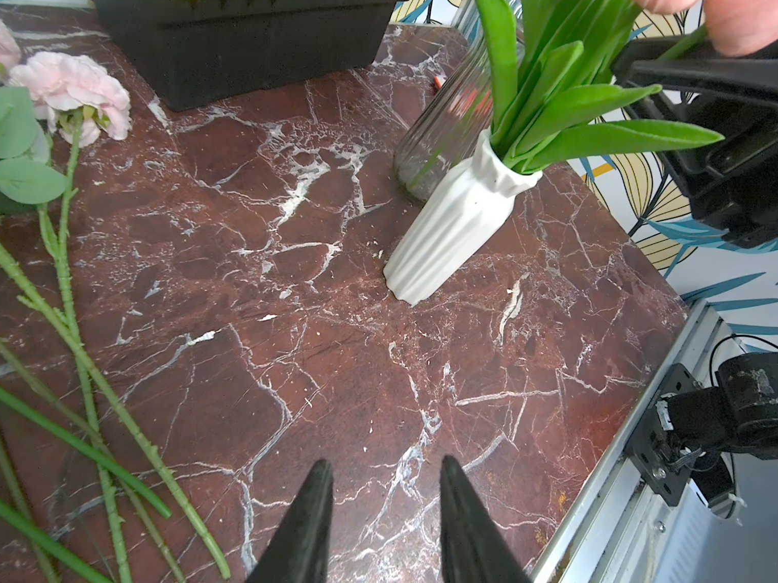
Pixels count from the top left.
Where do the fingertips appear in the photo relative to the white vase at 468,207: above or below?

below

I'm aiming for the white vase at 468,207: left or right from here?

right

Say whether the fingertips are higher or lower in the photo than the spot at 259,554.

higher

